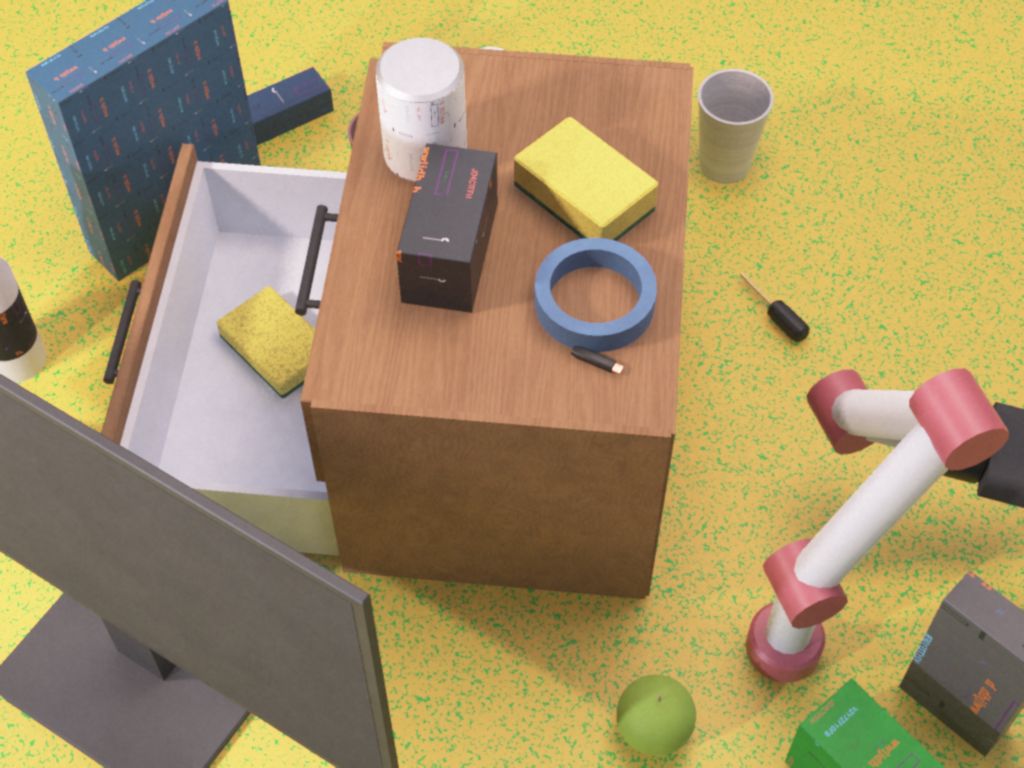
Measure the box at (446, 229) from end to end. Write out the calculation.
Actual size ≈ 13.7 cm
Opposite edges: (428, 306), (465, 148)
Size in pixels = √((465 − 428)² + (306 − 148)²) = 162 px
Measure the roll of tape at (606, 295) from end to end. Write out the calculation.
Actual size ≈ 9.9 cm
Opposite edges: (535, 295), (655, 295)
Size in pixels = 655 − 535 = 120 px
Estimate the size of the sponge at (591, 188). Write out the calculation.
Actual size ≈ 11.5 cm
Opposite edges: (533, 143), (637, 224)
Size in pixels = √((637 − 533)² + (224 − 143)²) = 132 px
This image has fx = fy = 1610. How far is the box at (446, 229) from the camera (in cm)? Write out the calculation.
Depth = focal length × actual size ÷ size in pixels = 1610 × 13.7 ÷ 162 = 136.2 cm
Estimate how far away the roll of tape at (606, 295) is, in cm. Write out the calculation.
Depth = focal length × actual size ÷ size in pixels = 1610 × 9.9 ÷ 120 = 132.8 cm
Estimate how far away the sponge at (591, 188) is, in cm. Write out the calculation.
Depth = focal length × actual size ÷ size in pixels = 1610 × 11.5 ÷ 132 = 140.3 cm
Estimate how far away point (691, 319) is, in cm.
169.6
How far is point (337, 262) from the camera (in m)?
1.38
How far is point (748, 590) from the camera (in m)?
1.52
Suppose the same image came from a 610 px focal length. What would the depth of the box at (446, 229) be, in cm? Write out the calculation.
Depth = focal length × actual size ÷ size in pixels = 610 × 13.7 ÷ 162 = 51.6 cm
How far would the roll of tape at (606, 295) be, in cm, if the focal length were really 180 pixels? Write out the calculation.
Depth = focal length × actual size ÷ size in pixels = 180 × 9.9 ÷ 120 = 14.8 cm
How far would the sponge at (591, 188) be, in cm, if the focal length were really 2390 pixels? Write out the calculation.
Depth = focal length × actual size ÷ size in pixels = 2390 × 11.5 ÷ 132 = 208.2 cm
